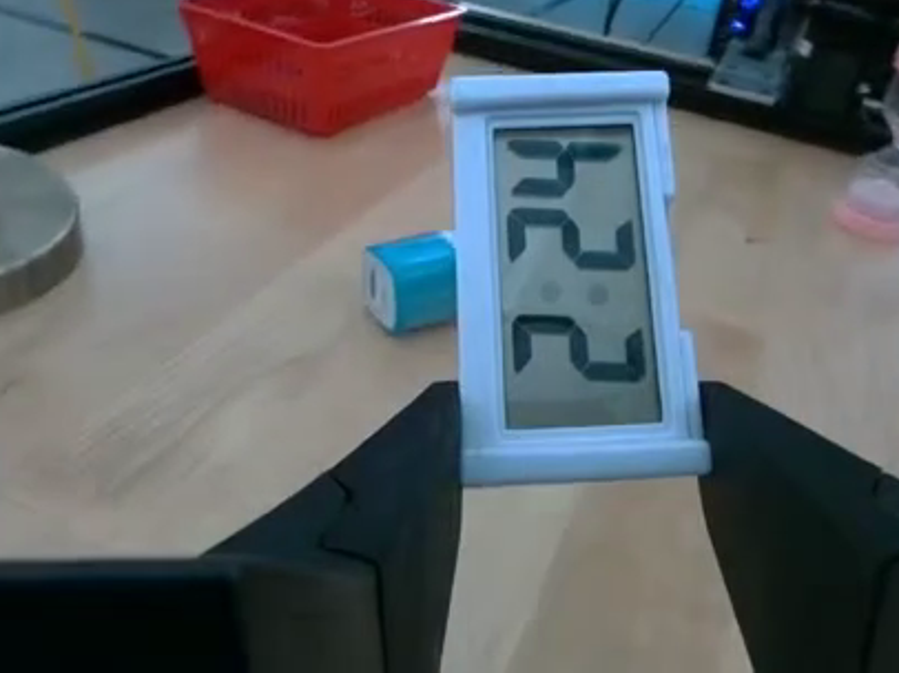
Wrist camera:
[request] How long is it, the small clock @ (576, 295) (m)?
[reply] 0.059 m
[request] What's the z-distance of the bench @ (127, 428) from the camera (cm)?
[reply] 20.9 cm
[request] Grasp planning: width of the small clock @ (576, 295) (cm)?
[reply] 3.2 cm
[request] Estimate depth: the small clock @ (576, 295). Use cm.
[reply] 10.4 cm
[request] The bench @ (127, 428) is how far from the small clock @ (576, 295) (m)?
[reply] 0.165 m
